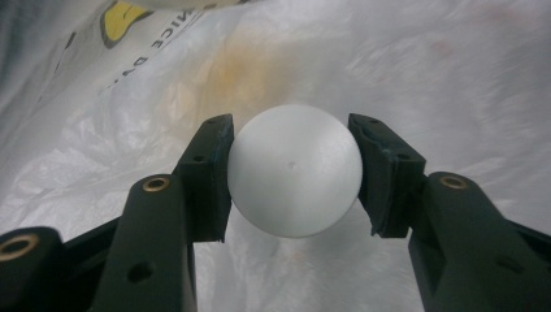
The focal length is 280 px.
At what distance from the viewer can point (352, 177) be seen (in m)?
0.081

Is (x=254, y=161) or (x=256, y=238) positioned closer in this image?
(x=254, y=161)

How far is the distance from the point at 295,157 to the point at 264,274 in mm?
98

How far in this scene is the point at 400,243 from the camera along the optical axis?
0.460 feet

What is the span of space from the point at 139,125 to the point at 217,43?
106 millimetres

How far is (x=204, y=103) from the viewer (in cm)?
23.5

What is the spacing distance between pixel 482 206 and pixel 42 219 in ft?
0.971

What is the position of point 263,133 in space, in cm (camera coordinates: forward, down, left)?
(8.7, -0.7, 0.4)

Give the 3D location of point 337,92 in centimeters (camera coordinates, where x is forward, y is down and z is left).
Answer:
(20.1, -4.5, -4.4)

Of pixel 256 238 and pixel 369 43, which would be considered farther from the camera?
pixel 369 43

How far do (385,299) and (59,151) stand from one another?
28.9 cm

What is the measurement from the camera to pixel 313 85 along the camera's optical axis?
0.212m

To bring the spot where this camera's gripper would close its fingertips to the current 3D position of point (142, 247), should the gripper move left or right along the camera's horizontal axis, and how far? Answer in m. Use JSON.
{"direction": "left", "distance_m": 0.030}

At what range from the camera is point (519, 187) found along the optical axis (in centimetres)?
13.5

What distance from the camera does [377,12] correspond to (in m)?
0.230

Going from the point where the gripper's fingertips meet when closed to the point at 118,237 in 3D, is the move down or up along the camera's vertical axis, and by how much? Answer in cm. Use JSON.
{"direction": "down", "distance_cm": 2.0}

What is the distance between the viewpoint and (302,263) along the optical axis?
0.496 ft

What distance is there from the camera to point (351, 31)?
0.750 feet

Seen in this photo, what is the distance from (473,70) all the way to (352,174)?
0.492 feet

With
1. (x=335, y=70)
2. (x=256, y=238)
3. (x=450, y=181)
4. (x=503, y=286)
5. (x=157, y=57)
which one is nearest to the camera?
(x=503, y=286)

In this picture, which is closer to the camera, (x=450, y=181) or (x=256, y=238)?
(x=450, y=181)

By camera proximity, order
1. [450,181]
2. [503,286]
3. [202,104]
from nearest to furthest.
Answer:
[503,286]
[450,181]
[202,104]

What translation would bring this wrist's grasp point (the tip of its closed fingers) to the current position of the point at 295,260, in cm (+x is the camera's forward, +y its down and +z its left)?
(4.5, 6.1, -0.6)

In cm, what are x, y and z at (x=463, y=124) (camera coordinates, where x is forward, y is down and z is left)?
(16.0, -1.9, -10.7)

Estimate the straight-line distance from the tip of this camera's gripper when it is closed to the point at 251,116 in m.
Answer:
0.110

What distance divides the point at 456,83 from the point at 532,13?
7.2 centimetres

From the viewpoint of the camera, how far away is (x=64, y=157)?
252 mm
